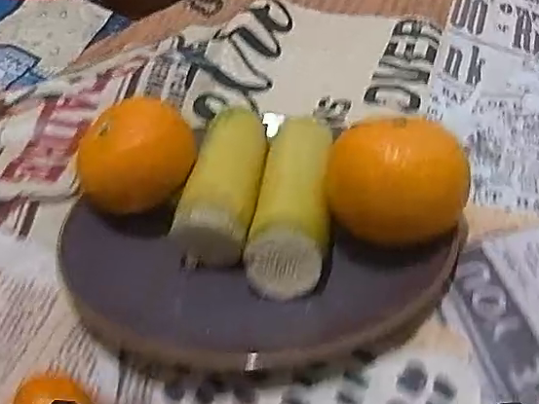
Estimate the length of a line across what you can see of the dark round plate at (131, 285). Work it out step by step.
Actual size ≈ 16.3 cm
Edges: (63, 279), (434, 306)
Apparent size = √((434 − 63)² + (306 − 279)²) = 372 px
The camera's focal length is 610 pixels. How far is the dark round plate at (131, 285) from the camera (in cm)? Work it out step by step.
Depth = focal length × actual size ÷ apparent size = 610 × 16.3 ÷ 372 = 26.7 cm
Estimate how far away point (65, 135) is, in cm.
38.0
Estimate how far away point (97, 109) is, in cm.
39.8
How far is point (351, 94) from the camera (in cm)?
42.2
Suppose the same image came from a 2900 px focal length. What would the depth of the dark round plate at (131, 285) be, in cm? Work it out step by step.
Depth = focal length × actual size ÷ apparent size = 2900 × 16.3 ÷ 372 = 127.1 cm
